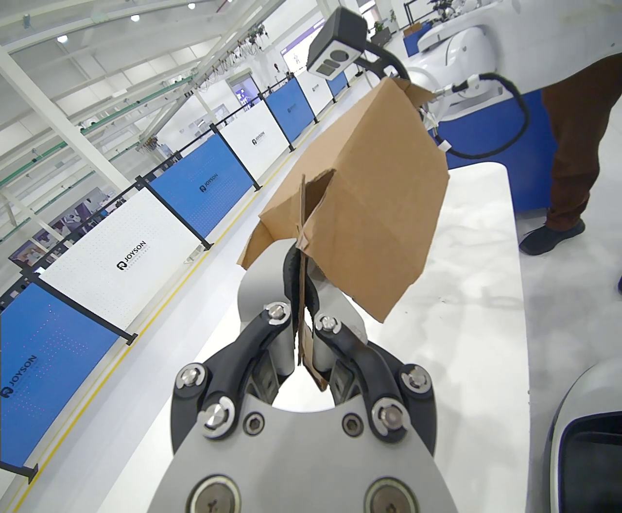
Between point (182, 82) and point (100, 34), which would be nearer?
point (100, 34)

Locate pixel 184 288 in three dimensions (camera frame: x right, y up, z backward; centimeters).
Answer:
(-132.4, -29.7, -260.4)

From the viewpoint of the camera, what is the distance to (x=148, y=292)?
8.237 ft

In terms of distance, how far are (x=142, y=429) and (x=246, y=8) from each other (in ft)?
23.202

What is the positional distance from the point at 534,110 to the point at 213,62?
6356 mm

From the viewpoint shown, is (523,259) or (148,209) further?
(148,209)

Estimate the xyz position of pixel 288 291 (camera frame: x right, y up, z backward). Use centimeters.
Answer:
(-0.6, -1.3, -10.3)

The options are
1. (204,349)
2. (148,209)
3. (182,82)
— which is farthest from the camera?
(182,82)

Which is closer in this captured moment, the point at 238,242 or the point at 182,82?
the point at 238,242

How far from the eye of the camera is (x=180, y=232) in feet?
9.193

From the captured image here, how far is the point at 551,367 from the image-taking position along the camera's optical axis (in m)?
0.686

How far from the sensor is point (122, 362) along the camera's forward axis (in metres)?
2.179

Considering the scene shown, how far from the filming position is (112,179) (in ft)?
8.790

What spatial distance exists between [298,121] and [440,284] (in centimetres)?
493.4

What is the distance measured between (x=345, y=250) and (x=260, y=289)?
4.3 centimetres

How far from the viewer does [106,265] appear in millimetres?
2237

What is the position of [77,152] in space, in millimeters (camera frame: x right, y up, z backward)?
(-2596, 1262, -2501)

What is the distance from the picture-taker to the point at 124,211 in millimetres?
2388

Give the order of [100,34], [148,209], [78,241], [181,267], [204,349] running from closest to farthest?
[204,349] → [78,241] → [148,209] → [181,267] → [100,34]

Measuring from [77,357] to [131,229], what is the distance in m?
1.332

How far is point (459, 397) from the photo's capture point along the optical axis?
25.2 centimetres

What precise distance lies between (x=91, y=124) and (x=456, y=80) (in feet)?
18.685

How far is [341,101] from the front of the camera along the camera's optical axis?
4970 mm
